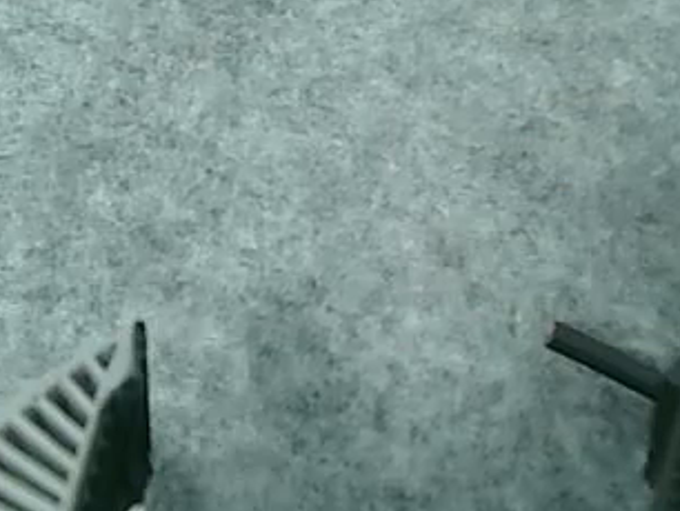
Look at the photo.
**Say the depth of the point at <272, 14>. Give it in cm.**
Looks like 20.0 centimetres.

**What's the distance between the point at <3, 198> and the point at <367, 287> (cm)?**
Approximately 7.0 centimetres.

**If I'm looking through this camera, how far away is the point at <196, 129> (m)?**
0.190 metres or so.

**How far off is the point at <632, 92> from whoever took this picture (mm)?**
Depth: 197 millimetres.

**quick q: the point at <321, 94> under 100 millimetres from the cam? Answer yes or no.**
No.

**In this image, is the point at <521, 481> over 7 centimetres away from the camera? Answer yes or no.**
Yes.

